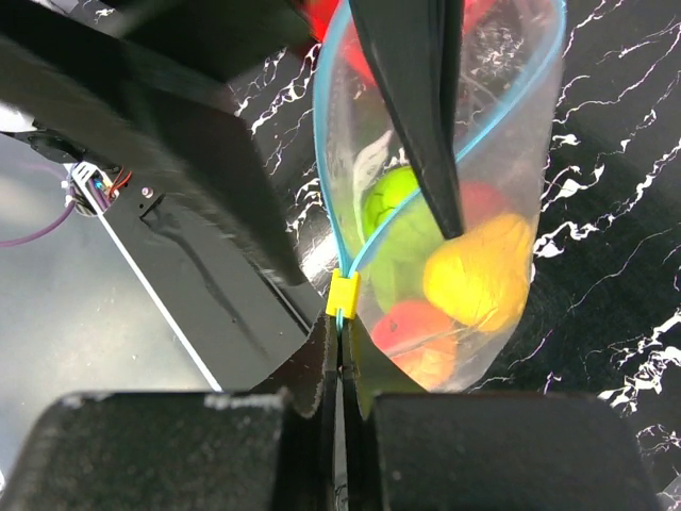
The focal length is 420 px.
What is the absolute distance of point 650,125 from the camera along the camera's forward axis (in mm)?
379

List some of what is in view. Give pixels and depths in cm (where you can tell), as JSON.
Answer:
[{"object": "light-blue zipper", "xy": [318, 138]}, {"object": "yellow slider", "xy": [342, 294], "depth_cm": 13.1}, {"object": "yellow pear", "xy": [479, 273]}]

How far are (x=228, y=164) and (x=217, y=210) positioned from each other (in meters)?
0.019

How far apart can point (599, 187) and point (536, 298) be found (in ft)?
0.389

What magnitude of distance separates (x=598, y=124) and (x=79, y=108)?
43.3 cm

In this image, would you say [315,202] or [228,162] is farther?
[315,202]

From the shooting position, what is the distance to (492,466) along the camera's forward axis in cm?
3.0

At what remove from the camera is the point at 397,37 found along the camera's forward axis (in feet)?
0.285

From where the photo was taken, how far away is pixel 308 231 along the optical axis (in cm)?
46.6

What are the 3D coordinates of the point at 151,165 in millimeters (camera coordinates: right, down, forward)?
(-53, -26, 113)

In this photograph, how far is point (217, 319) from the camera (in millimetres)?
485

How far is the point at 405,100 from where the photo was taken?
9.6 centimetres

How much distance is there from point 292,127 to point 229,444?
1.599 feet

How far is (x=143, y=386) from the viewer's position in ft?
1.661

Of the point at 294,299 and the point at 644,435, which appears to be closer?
the point at 644,435

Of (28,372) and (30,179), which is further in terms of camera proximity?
(30,179)

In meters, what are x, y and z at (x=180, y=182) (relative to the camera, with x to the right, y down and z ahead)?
(-0.046, -0.022, 0.117)

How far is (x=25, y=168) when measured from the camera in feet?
1.985
